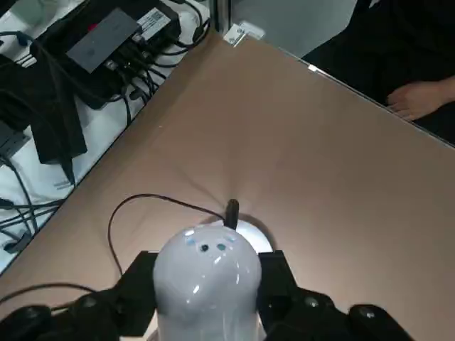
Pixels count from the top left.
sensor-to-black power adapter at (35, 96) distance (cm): 49.3
